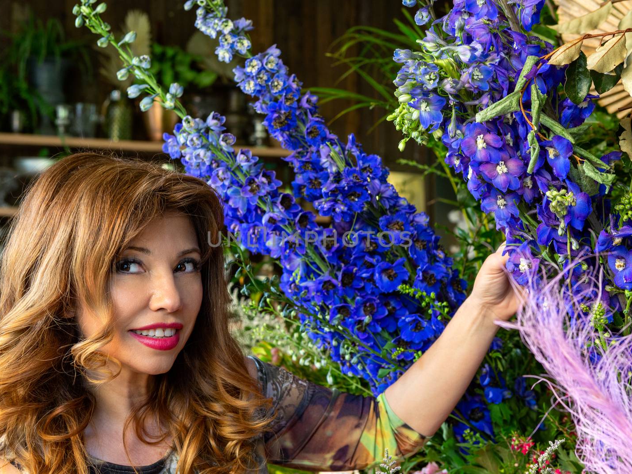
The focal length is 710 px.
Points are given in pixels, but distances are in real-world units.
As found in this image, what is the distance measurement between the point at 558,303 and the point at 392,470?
20 centimetres

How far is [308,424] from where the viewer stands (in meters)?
0.92

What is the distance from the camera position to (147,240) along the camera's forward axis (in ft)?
2.62

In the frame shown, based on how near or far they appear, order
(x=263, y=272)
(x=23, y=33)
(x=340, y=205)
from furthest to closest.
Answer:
(x=23, y=33)
(x=263, y=272)
(x=340, y=205)

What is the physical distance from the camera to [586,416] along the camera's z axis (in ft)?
1.64

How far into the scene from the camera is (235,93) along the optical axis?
9.98 feet

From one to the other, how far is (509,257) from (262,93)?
0.35 metres

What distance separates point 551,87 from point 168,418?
0.61 metres

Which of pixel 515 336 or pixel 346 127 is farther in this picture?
pixel 346 127

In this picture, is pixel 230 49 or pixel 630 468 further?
pixel 230 49

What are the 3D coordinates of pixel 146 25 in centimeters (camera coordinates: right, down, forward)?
(-70, -87, 294)

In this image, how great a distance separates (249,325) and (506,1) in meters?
0.76

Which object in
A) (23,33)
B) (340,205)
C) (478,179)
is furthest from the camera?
(23,33)

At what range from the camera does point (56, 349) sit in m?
0.84

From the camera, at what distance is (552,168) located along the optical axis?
542 millimetres

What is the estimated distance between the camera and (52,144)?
9.82 ft

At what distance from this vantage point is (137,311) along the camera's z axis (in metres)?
0.78

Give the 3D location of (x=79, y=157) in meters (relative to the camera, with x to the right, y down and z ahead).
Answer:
(-0.28, -0.09, 0.85)

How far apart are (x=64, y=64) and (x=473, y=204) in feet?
8.31

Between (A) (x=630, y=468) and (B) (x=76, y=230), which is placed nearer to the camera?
(A) (x=630, y=468)

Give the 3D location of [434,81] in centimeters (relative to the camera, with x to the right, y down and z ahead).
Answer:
(9, -12, 54)

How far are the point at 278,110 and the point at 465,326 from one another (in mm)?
311

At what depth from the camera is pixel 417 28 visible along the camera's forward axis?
40.2 inches
